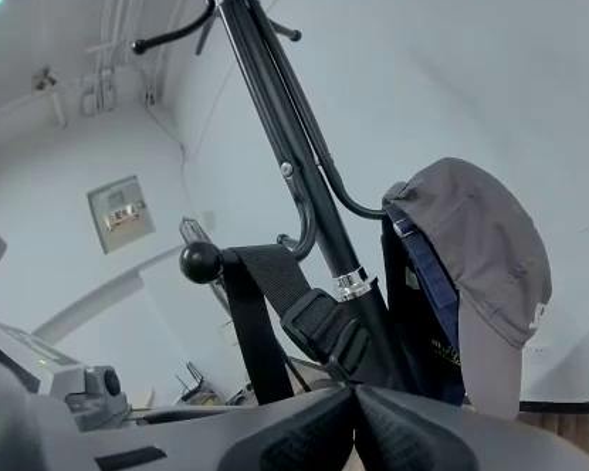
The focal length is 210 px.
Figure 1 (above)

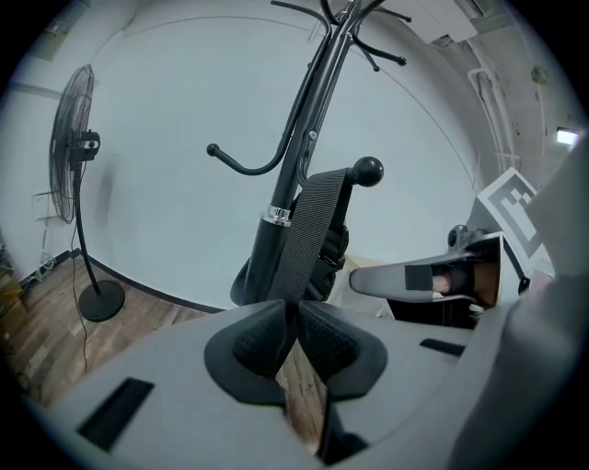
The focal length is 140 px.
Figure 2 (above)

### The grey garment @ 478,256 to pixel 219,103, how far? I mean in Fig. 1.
~1693 millimeters

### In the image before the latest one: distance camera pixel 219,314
~1992 millimeters

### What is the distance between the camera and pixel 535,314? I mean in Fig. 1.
~104 millimeters

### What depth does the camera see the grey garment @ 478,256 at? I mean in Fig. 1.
~133 millimeters

